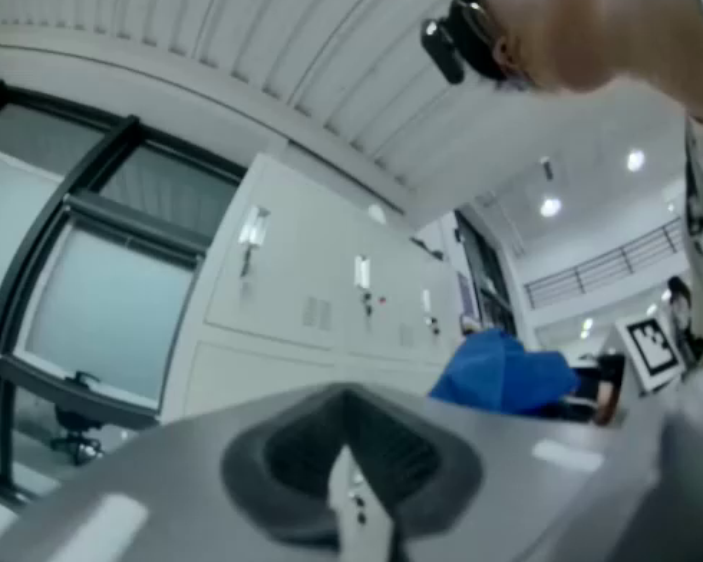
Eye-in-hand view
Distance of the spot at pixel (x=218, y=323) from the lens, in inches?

12.6 in

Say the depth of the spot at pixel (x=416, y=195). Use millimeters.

1824 mm

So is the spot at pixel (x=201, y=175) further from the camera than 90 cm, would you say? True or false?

true

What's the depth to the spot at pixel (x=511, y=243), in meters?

5.782 m

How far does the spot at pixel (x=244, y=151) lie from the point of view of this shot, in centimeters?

119.4 cm

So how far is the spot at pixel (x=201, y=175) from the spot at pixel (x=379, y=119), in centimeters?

127.8 cm

